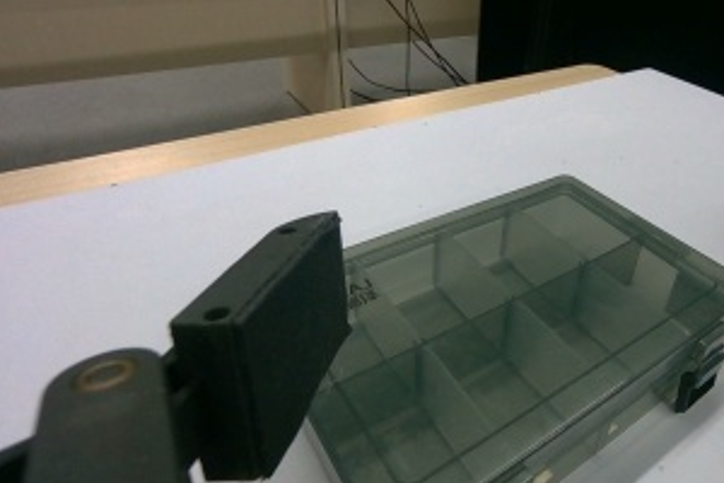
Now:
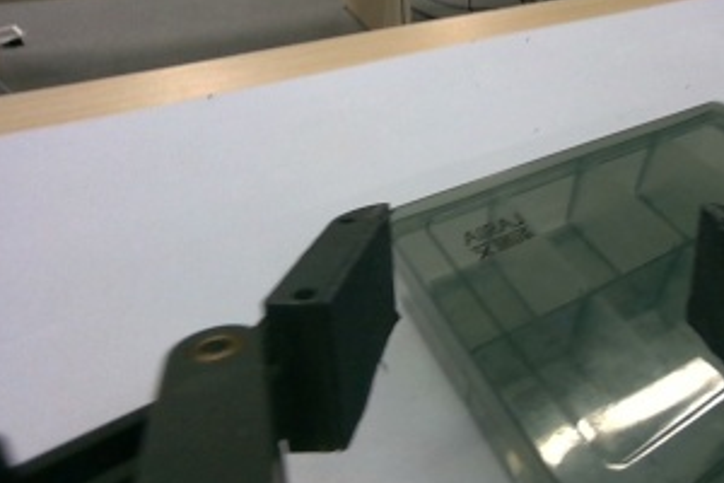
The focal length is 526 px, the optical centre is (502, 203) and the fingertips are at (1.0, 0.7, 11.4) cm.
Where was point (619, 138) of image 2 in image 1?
[478, 209]
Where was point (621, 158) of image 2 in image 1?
[480, 226]
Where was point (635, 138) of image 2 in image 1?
[493, 208]
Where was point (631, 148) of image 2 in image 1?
[489, 217]
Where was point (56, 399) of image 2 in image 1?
out of view
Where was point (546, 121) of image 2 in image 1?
[430, 198]
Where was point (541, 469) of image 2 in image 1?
out of view
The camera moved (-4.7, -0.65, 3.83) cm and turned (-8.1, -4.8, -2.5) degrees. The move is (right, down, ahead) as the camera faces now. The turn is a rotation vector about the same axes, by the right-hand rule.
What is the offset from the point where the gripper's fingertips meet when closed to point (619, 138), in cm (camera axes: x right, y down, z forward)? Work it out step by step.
Same point in image 1: (478, 209)
Lens distortion: small
Corrected for the turn = (478, 209) rotated by (8.1, 4.8, 2.5) degrees = (524, 134)
Disparity in x = 524 − 619 = -95 px
Pixels from centre = 524 − 502 = 22 px
Depth = (focal length × move right − pixels from centre × move ahead) ÷ disparity = (526 × (-4.7) − 22 × 3.83) ÷ (-95) = (-2472.2 − 84.26) ÷ (-95) = -2556.46 ÷ (-95) = 26.9 cm
Right of the camera = (x − centre x) × depth ÷ focal length = (619 − 502) × 26.9 ÷ 526 = 6.0 cm
Down from the camera = (y − centre y) × depth ÷ focal length = (138 − 203) × 26.9 ÷ 526 = -3.3 cm
Offset = (right, down, depth) − fingertips = (6.0, -3.3, 26.9) − (1.0, 0.7, 11.4) = (5.0, -4.0, 15.5) cm
Between the fingers? no
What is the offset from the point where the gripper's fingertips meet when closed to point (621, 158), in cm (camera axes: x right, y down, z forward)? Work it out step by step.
Same point in image 1: (480, 226)
Lens distortion: small
Corrected for the turn = (480, 226) rotated by (8.1, 4.8, 2.5) degrees = (525, 151)
Disparity in x = 525 − 621 = -96 px
Pixels from centre = 525 − 502 = 23 px
Depth = (focal length × move right − pixels from centre × move ahead) ÷ disparity = (526 × (-4.7) − 23 × 3.83) ÷ (-96) = (-2472.2 − 88.09) ÷ (-96) = -2560.29 ÷ (-96) = 26.7 cm
Right of the camera = (x − centre x) × depth ÷ focal length = (621 − 502) × 26.7 ÷ 526 = 6.0 cm
Down from the camera = (y − centre y) × depth ÷ focal length = (158 − 203) × 26.7 ÷ 526 = -2.3 cm
Offset = (right, down, depth) − fingertips = (6.0, -2.3, 26.7) − (1.0, 0.7, 11.4) = (5.0, -3.0, 15.3) cm
Between the fingers? no
